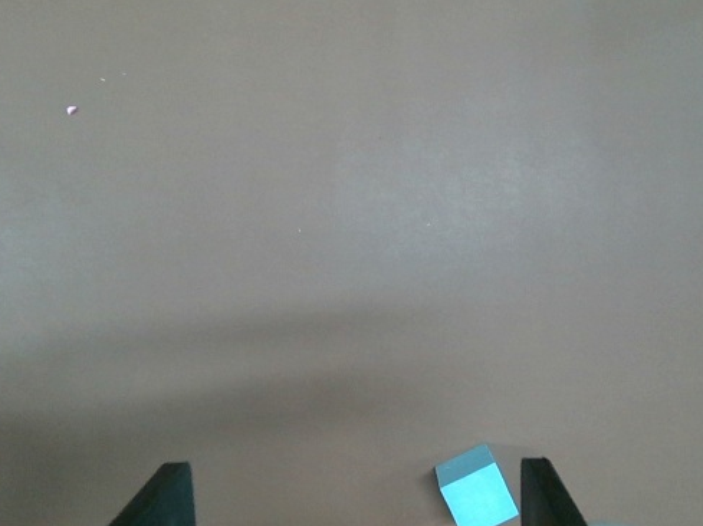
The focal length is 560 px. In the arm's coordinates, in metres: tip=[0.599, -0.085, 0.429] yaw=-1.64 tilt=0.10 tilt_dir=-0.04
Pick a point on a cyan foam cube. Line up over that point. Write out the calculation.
Cyan foam cube: pixel (470, 480)
Spot straight below the gripper: (383, 313)
Error right in the image ~ 0.084 m
Error up in the image ~ -0.162 m
Image right, in the arm's axes = (cos(yaw), sin(yaw)) = (cos(-1.64), sin(-1.64)) = (-0.069, -0.998)
Image up, in the arm's axes = (-sin(yaw), cos(yaw)) = (0.998, -0.069)
Move = error right * image right + error up * image up = 0.084 * (-0.069, -0.998) + (-0.162) * (0.998, -0.069) = (-0.167, -0.073) m
New position = tip + move = (0.599, -0.085) + (-0.167, -0.073) = (0.432, -0.158) m
Length of the move = sqrt((-0.167)**2 + (-0.073)**2) = 0.182 m
Lined up before moving (within 0.02 m)? 0.182 >= 0.02, so no
